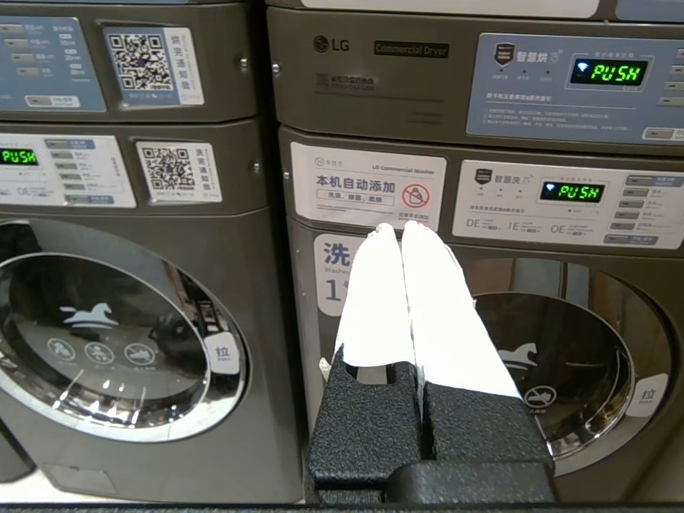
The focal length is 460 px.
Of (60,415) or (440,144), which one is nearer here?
(440,144)

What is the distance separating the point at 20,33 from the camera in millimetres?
520

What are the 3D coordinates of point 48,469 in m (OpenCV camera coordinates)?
(-0.704, 0.513, 1.132)

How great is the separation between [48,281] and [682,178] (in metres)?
0.92

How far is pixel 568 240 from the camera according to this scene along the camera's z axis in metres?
0.57

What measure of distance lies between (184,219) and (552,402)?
2.181ft

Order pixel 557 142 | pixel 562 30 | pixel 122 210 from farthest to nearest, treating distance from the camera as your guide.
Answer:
pixel 122 210
pixel 557 142
pixel 562 30

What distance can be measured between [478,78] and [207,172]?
1.176ft

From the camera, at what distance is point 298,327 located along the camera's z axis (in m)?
0.78

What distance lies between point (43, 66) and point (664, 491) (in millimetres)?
1239

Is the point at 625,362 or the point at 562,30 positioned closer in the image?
the point at 562,30

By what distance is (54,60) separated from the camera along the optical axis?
53.5 centimetres

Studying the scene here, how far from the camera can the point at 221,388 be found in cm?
88.0

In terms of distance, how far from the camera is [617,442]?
2.627ft

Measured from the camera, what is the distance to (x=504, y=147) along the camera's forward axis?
0.51 metres

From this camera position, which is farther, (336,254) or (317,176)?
(336,254)

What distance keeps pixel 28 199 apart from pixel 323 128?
43.5cm

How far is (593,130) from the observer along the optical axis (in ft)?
1.58

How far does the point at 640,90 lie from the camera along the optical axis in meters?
0.45

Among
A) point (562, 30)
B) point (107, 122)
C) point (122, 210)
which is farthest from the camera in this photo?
point (122, 210)

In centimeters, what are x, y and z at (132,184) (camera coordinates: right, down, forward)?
(-28.1, -9.7, 63.3)

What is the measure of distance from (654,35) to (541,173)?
0.542 ft

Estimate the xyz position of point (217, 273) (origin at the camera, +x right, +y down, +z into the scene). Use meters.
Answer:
(-0.191, 0.026, 0.723)
